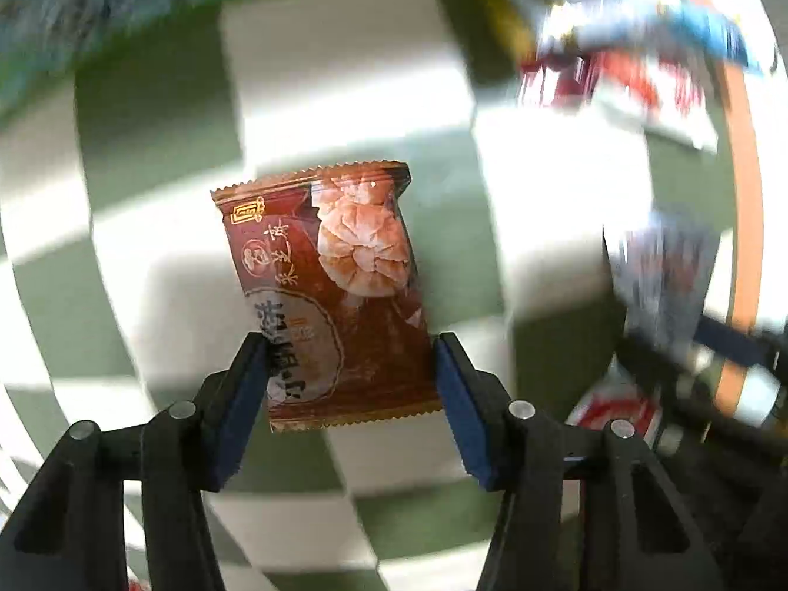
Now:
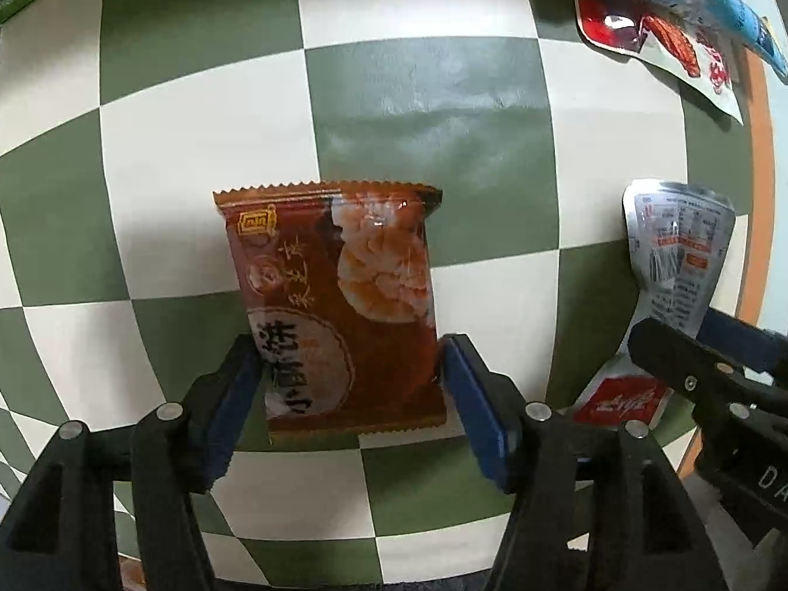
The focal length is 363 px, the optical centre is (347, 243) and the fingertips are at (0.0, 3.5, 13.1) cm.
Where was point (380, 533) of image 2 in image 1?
[378, 557]
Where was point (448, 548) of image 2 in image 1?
[445, 568]
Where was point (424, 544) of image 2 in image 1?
[425, 566]
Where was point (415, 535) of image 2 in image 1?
[417, 559]
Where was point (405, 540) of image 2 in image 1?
[403, 563]
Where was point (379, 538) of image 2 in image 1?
[379, 561]
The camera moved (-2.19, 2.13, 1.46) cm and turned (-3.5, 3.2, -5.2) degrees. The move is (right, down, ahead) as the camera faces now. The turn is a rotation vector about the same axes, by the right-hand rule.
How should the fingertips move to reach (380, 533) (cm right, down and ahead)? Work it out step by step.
Same point in image 1: (378, 557)
Lens distortion: too large to triangulate
Depth ≈ 13.6 cm
Right of the camera ≈ 1.6 cm
Down from the camera ≈ 14.2 cm
Offset = (right, down, depth) - fingertips = (1.6, 14.2, 13.6) - (0.0, 3.5, 13.1) = (1.6, 10.7, 0.5) cm
Between the fingers? no
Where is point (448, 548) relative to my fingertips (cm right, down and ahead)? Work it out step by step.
Same point in image 1: (445, 568)
Lens distortion: too large to triangulate
Depth ≈ 13.9 cm
Right of the camera ≈ 5.5 cm
Down from the camera ≈ 16.6 cm
Offset = (right, down, depth) - fingertips = (5.5, 16.6, 13.9) - (0.0, 3.5, 13.1) = (5.5, 13.1, 0.8) cm
Between the fingers? no
